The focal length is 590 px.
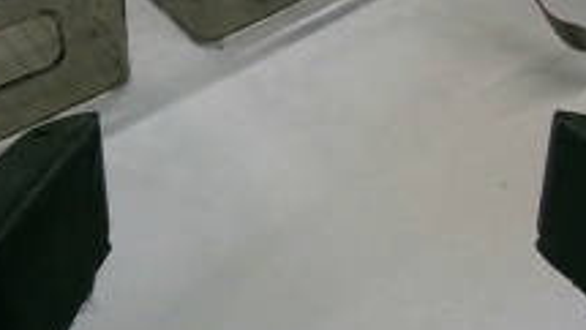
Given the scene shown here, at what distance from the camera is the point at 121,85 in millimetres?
285

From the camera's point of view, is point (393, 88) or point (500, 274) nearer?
point (500, 274)

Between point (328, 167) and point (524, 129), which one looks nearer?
point (328, 167)

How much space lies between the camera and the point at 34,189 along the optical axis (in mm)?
72

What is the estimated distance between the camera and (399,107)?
302 millimetres

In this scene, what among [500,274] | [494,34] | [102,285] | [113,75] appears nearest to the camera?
[102,285]

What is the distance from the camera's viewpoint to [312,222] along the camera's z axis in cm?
25.6

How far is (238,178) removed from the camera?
0.264 metres

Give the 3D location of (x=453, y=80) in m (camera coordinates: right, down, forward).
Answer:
(0.087, -0.046, 0.319)

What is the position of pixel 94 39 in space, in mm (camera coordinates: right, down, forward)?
(-86, -54, 250)

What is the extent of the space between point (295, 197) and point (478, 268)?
3.22 inches

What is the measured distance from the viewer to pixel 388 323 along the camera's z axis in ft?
0.771

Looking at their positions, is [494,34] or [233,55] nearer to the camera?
[233,55]

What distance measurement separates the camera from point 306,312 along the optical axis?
0.763 ft

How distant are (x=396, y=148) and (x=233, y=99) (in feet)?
0.272

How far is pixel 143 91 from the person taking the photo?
0.286 m

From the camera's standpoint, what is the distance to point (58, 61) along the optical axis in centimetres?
24.5

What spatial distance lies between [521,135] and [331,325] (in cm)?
14.6

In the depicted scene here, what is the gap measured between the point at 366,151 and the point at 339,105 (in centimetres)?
3.0

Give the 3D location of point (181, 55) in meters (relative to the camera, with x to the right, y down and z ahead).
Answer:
(-0.058, -0.057, 0.303)

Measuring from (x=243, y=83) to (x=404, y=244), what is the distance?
0.112m

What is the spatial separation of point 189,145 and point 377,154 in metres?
0.088

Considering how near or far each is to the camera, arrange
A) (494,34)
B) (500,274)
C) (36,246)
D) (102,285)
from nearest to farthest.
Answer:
(36,246)
(102,285)
(500,274)
(494,34)
